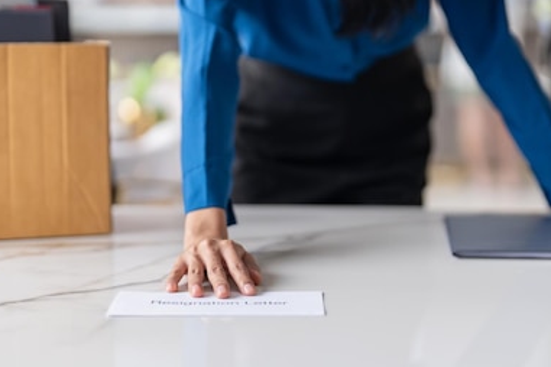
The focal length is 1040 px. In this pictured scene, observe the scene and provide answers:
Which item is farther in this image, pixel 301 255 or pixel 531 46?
pixel 531 46

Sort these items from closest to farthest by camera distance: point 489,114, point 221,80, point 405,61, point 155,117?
1. point 221,80
2. point 405,61
3. point 155,117
4. point 489,114

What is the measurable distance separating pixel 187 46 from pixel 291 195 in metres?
0.50

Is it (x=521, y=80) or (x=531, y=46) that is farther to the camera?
(x=531, y=46)

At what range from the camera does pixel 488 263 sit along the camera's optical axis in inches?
41.2

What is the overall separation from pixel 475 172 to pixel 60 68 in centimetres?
243

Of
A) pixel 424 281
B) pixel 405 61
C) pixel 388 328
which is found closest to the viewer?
pixel 388 328

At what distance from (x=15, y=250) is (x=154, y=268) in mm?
184

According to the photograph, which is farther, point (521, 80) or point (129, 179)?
point (129, 179)

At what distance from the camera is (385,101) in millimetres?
1650

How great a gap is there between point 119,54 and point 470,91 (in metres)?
1.09

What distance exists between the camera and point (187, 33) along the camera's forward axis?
4.02 feet

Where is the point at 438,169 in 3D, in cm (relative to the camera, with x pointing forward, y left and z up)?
(343, -54, 5)

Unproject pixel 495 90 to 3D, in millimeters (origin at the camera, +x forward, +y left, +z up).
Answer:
(1391, -297, 126)

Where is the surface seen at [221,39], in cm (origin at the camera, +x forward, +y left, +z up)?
(121, 6, 17)

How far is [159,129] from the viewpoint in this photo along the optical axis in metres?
2.69

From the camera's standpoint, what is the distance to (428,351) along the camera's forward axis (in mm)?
758

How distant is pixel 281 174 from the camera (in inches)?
66.0

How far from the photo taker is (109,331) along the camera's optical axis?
0.82 meters

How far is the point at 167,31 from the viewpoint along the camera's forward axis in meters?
2.96

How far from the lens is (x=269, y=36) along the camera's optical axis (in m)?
1.47

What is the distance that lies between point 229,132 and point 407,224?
0.25m

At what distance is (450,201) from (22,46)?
96.0 inches
